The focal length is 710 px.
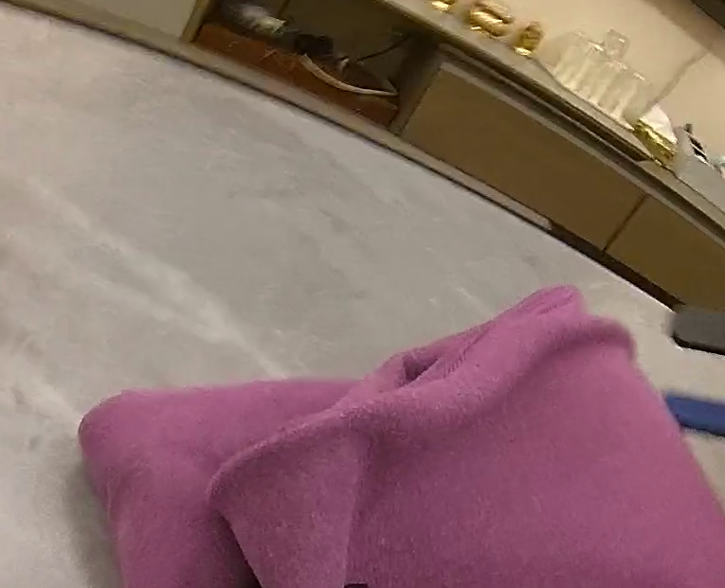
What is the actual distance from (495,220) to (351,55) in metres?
1.363

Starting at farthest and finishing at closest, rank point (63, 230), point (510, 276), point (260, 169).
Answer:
point (510, 276)
point (260, 169)
point (63, 230)

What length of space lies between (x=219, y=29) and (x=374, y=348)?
4.506ft

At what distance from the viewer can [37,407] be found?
184 millimetres

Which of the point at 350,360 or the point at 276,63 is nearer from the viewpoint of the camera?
the point at 350,360

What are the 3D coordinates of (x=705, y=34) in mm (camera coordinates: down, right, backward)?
(-774, 960, -1761)

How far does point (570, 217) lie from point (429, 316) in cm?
142.0

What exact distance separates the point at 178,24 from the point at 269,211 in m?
1.271

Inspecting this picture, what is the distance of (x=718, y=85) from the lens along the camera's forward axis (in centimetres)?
184.5

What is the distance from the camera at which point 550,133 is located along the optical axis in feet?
5.094

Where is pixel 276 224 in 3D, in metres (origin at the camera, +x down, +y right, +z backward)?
(-0.033, -0.040, -0.335)

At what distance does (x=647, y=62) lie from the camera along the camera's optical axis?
1.830 metres

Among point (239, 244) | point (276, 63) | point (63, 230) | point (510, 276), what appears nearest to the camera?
point (63, 230)

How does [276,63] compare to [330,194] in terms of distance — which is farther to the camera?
[276,63]

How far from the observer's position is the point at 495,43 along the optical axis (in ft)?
5.536

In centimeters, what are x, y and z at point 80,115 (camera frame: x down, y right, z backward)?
(-9.6, -14.0, -33.7)

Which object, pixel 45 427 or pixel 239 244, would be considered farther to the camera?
pixel 239 244

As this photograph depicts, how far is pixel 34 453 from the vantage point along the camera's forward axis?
0.172m

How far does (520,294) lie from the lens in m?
0.422

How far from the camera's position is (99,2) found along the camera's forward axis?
139.0 centimetres

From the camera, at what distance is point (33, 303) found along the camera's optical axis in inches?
8.48

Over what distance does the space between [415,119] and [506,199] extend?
28.6 cm

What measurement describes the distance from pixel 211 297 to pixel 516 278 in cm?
23.0
